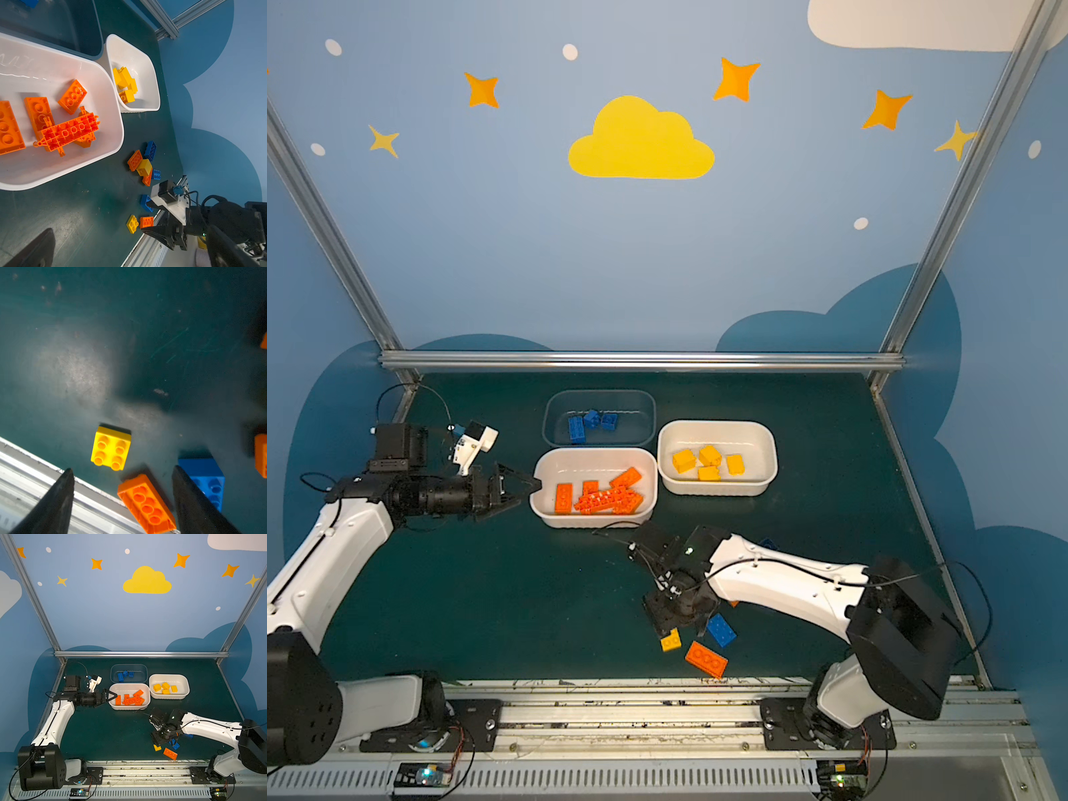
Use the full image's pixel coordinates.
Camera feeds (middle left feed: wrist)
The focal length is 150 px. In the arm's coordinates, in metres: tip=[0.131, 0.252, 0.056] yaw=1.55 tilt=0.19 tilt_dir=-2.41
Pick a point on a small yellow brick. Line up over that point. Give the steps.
Small yellow brick: pixel (111, 448)
Going straight down, the gripper lands at: (123, 435)
Error right in the picture: about -0.012 m
Error up in the picture: about -0.012 m
Picture right, in the arm's axes = (cos(yaw), sin(yaw)) = (cos(1.55), sin(1.55)) = (0.021, 1.000)
Picture up, in the arm's axes = (-sin(yaw), cos(yaw)) = (-1.000, 0.021)
Move = error right * picture right + error up * picture up = -0.012 * (0.021, 1.000) + (-0.012) * (-1.000, 0.021) = (0.012, -0.012) m
New position = tip + move = (0.131, 0.252) + (0.012, -0.012) = (0.143, 0.240) m
Length of the move = sqrt(0.012^2 + (-0.012)^2) = 0.017 m
Lined up before the move (within 0.02 m)? 0.017 < 0.02, so yes
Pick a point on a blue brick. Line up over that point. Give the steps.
Blue brick: pixel (205, 479)
Going straight down, the gripper lands at: (123, 435)
Error right in the picture: about 0.068 m
Error up in the picture: about -0.026 m
Picture right, in the arm's axes = (cos(yaw), sin(yaw)) = (cos(1.55), sin(1.55)) = (0.021, 1.000)
Picture up, in the arm's axes = (-sin(yaw), cos(yaw)) = (-1.000, 0.021)
Move = error right * picture right + error up * picture up = 0.068 * (0.021, 1.000) + (-0.026) * (-1.000, 0.021) = (0.027, 0.067) m
New position = tip + move = (0.131, 0.252) + (0.027, 0.067) = (0.158, 0.319) m
Length of the move = sqrt(0.027^2 + 0.067^2) = 0.072 m
Lined up before the move (within 0.02 m)? 0.072 >= 0.02, so no
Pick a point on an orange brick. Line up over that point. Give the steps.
Orange brick: pixel (146, 503)
Going straight down, the gripper lands at: (123, 435)
Error right in the picture: about 0.023 m
Error up in the picture: about -0.068 m
Picture right, in the arm's axes = (cos(yaw), sin(yaw)) = (cos(1.55), sin(1.55)) = (0.021, 1.000)
Picture up, in the arm's axes = (-sin(yaw), cos(yaw)) = (-1.000, 0.021)
Move = error right * picture right + error up * picture up = 0.023 * (0.021, 1.000) + (-0.068) * (-1.000, 0.021) = (0.068, 0.022) m
New position = tip + move = (0.131, 0.252) + (0.068, 0.022) = (0.199, 0.274) m
Length of the move = sqrt(0.068^2 + 0.022^2) = 0.071 m
Lined up before the move (within 0.02 m)? 0.071 >= 0.02, so no
